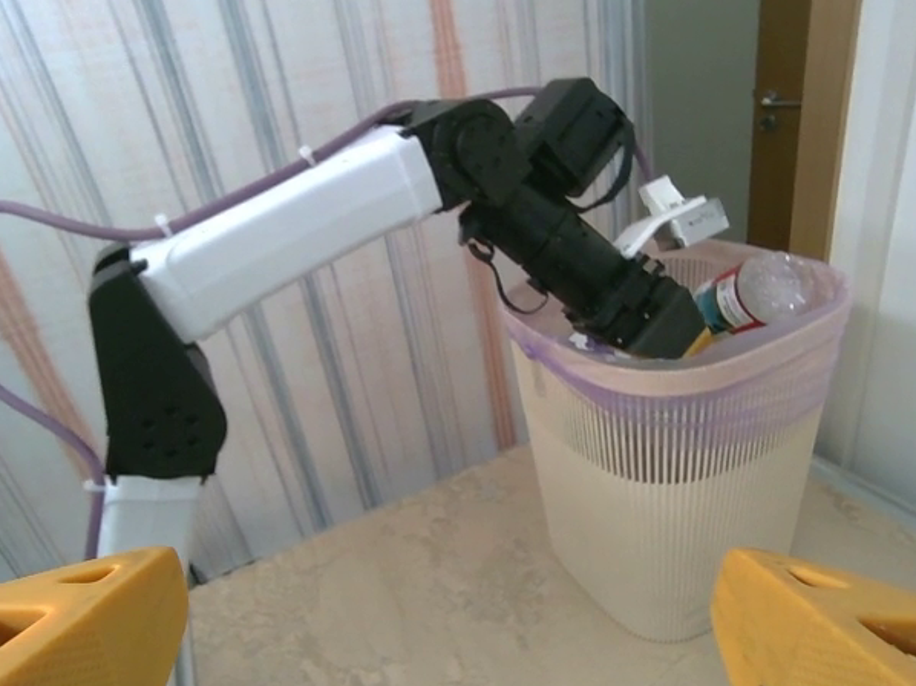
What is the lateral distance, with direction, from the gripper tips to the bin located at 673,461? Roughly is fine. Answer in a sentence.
The side offset from the fingertips to the bin located at 673,461 works out to 17 cm to the right.
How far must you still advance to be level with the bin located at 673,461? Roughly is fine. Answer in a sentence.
The gripper's remaining advance to be level with the bin located at 673,461 is 30 cm.
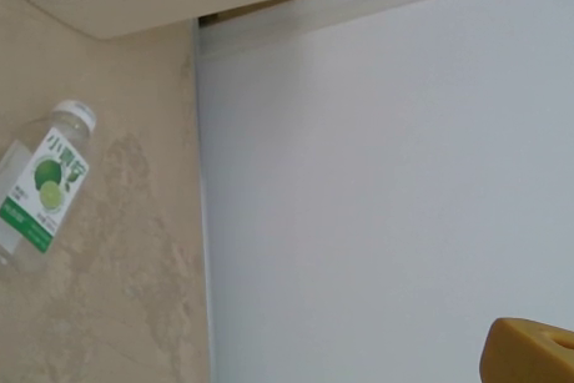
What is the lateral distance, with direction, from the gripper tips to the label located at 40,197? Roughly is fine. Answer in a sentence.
The side offset from the fingertips to the label located at 40,197 works out to 15 cm to the left.
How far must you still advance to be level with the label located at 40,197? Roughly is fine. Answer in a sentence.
The gripper's remaining advance to be level with the label located at 40,197 is 26 cm.
